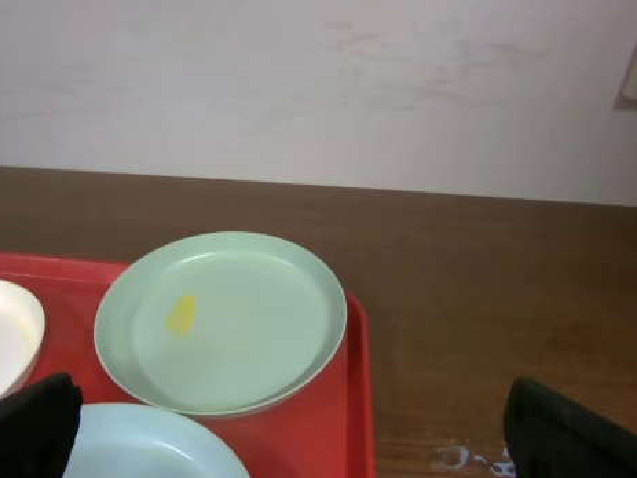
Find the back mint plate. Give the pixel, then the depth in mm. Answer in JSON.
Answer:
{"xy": [220, 321], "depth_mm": 348}

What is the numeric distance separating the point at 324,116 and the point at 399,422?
401 mm

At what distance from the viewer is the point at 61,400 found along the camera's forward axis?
0.086 meters

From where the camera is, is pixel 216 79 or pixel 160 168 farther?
pixel 160 168

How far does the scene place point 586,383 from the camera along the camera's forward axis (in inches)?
13.10

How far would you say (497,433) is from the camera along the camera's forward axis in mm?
291

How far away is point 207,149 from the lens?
60.9 cm

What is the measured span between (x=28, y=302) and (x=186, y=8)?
0.382 m

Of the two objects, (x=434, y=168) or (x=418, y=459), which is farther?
(x=434, y=168)

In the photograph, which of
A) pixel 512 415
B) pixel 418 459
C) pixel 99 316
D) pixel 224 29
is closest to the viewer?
pixel 512 415

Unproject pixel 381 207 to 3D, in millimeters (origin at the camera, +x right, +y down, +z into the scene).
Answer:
(79, -40, 573)

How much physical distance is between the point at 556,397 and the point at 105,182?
2.053 feet

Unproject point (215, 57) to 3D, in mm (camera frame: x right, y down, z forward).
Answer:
(-130, -228, 548)

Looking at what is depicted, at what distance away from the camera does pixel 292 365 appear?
1.034 feet

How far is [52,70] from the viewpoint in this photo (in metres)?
0.565

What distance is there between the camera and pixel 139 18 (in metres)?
0.529

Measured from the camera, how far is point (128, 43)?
1.786 feet

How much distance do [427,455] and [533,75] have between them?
459 millimetres
